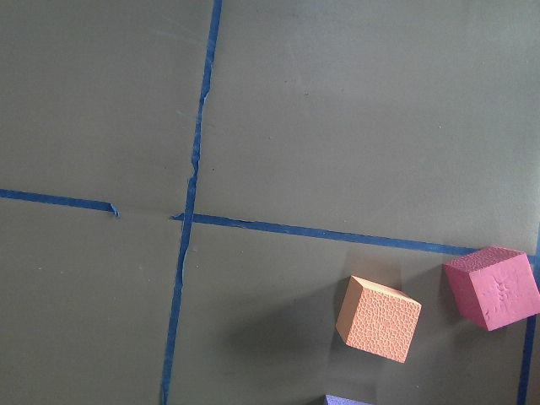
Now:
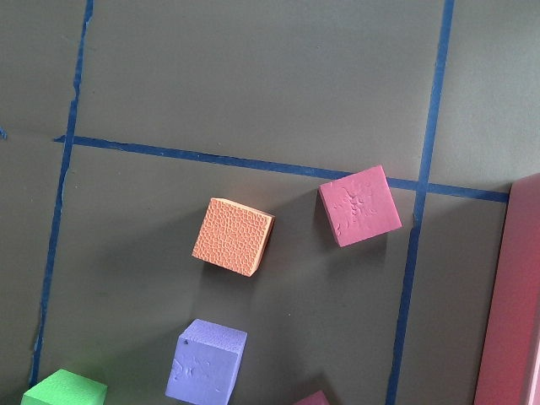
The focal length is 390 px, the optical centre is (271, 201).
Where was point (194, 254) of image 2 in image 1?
[348, 343]
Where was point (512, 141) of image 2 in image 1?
out of view
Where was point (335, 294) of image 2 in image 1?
[461, 365]
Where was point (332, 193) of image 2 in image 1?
[481, 280]
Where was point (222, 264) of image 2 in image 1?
[376, 352]
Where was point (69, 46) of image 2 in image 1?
[186, 122]
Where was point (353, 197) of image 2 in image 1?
[500, 284]
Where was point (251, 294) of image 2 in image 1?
[379, 367]
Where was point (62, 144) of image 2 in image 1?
[181, 222]
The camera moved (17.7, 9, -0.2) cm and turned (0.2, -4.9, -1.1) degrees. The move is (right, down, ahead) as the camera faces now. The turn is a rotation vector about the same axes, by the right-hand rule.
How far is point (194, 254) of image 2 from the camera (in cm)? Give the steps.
In image 1: (348, 343)
Lens distortion: small
Without the rotation = (348, 343) rotated by (-0.2, 4.9, 1.1) degrees = (381, 349)
Parallax in x = 381 - 194 = 187 px
Pixels from centre = 381 - 271 = 110 px
Depth = (focal length × move right - pixels from centre × move ahead) / parallax = (390 × 17.7 - 110 × (-0.2)) / 187 = (6903 - (-22)) / 187 = 6925 / 187 = 37.0 cm
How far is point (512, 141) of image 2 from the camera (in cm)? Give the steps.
In image 1: out of view, so can't triangulate
Depth by eye ≈ 40.4 cm
